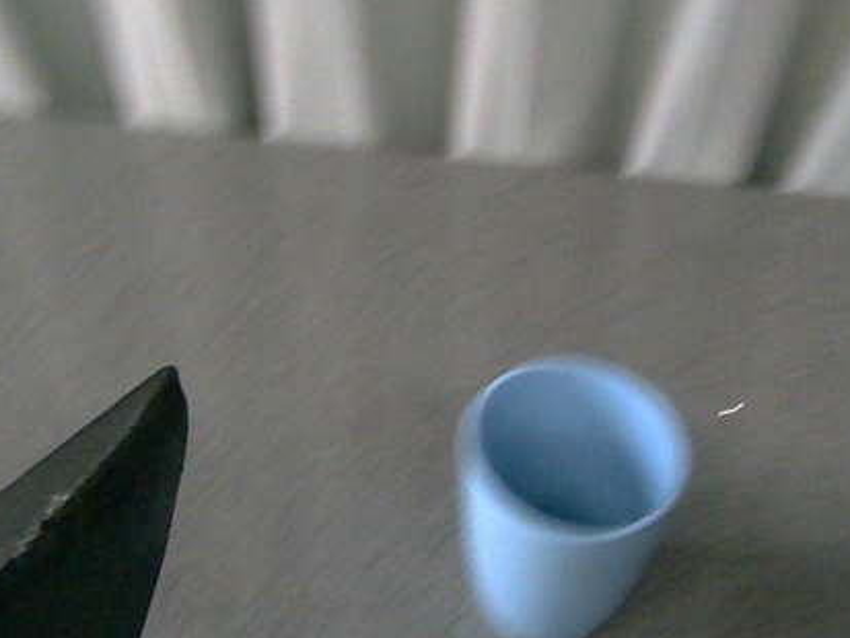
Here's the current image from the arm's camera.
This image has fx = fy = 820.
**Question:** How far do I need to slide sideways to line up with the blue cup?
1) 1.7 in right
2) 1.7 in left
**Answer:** 1) 1.7 in right

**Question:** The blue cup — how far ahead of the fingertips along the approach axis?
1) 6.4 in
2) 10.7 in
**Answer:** 1) 6.4 in

